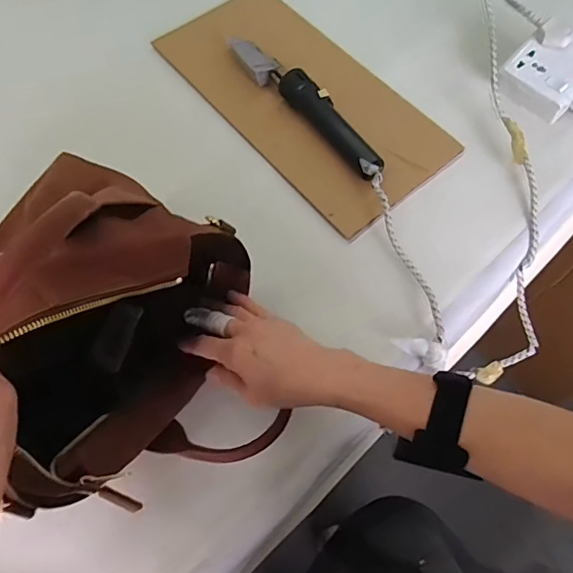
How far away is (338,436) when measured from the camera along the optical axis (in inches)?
17.76

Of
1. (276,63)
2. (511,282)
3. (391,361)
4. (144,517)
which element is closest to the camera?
(144,517)

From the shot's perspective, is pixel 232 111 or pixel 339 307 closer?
pixel 339 307

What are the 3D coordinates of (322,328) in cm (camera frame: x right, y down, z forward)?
(3.8, 4.4, 52.1)

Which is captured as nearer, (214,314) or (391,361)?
(214,314)

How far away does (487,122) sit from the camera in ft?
1.96

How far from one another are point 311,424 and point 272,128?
0.35m

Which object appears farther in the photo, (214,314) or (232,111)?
(232,111)

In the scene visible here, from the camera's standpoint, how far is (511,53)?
58.6 cm

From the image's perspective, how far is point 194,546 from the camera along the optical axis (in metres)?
0.42

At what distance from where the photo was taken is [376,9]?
77.0cm

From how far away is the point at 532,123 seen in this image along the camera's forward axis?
1.993ft

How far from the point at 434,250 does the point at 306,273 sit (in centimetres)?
14.9

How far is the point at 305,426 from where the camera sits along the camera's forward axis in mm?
455

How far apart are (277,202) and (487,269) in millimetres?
246

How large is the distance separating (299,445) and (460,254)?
0.899 ft

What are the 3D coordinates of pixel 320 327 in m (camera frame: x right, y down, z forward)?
(0.036, 0.043, 0.521)

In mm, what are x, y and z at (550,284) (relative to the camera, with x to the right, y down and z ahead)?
(492, -3, 914)

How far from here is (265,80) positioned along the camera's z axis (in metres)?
0.61

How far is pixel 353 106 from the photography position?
0.60m

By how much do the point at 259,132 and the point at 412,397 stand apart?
38.2cm

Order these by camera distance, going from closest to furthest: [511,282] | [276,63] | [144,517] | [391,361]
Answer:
[144,517] → [391,361] → [511,282] → [276,63]

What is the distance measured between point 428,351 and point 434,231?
154 mm
